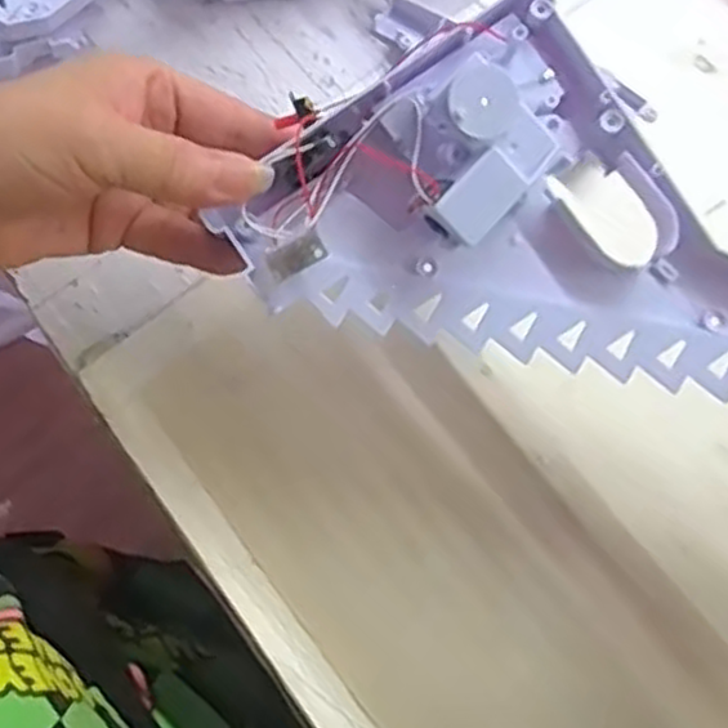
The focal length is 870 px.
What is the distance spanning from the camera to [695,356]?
289 mm

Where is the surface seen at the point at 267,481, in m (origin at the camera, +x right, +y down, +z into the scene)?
(-0.038, 0.042, 0.343)

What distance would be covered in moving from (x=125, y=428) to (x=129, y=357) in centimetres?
2.8

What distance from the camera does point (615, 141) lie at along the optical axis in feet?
0.925

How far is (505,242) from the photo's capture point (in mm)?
288

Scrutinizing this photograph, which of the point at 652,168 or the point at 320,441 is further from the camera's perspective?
the point at 320,441

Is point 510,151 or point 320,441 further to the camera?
point 320,441

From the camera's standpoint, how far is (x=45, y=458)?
1120 millimetres

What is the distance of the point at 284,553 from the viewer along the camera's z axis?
0.340m

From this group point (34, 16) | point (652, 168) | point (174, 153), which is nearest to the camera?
point (174, 153)

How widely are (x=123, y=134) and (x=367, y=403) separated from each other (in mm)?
147

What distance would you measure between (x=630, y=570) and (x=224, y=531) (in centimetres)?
15.2

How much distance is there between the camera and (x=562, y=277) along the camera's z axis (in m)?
0.288

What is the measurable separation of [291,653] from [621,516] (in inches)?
5.25

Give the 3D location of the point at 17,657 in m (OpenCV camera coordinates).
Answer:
(-0.102, 0.083, 0.265)

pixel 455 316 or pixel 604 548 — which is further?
pixel 604 548

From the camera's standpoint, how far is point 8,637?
10.56 inches

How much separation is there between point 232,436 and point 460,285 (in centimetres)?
11.5

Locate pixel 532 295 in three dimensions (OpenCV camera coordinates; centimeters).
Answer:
(5.2, -2.3, 28.7)

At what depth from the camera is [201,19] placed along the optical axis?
38.3cm

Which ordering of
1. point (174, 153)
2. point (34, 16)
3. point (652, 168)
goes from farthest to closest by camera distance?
point (34, 16), point (652, 168), point (174, 153)

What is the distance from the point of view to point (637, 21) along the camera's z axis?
1.318 feet

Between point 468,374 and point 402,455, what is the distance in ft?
0.145
